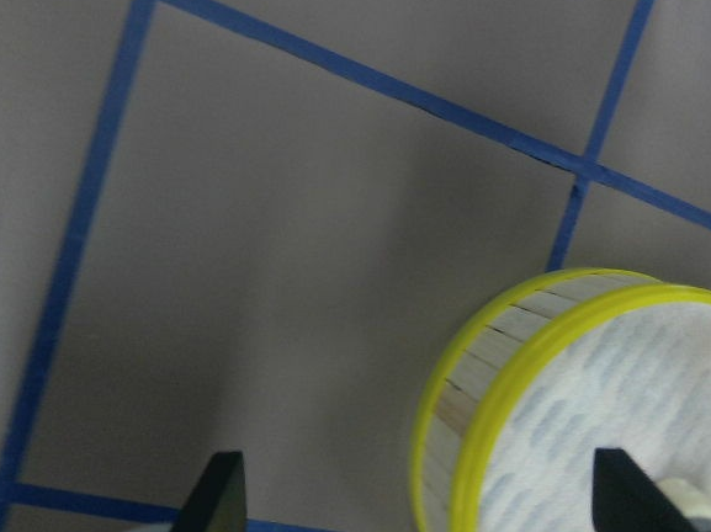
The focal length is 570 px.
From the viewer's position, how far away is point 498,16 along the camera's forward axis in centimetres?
29.6

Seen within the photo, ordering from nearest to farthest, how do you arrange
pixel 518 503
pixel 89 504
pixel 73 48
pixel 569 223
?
pixel 73 48
pixel 89 504
pixel 518 503
pixel 569 223

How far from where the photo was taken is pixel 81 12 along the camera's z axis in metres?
0.250

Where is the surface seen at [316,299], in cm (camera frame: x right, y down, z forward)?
(-2.0, 1.7, 29.1)

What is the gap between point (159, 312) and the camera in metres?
0.274

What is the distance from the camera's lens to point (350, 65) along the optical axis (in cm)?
28.1

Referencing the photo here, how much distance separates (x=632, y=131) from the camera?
0.325 metres

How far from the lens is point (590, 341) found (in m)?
0.291

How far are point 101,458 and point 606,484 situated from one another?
0.232 m

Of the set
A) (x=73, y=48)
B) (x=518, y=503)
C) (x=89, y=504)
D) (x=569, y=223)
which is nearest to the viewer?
(x=73, y=48)

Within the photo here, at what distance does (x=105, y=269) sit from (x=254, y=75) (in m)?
0.114

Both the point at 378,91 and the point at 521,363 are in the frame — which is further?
the point at 378,91

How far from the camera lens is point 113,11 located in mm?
253

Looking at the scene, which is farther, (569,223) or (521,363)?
(569,223)

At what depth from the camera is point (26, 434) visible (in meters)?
0.266

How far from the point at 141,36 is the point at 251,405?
0.598 ft

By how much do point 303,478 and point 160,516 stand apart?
0.072 metres

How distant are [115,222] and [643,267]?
0.963 feet

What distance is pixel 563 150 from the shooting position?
31.5cm

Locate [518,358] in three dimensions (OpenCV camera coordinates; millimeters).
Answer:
(73, 42, 255)

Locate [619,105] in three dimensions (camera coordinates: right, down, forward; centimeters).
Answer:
(15.1, -9.2, 32.1)

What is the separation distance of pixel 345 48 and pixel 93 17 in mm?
114

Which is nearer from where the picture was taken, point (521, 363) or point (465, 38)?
point (521, 363)
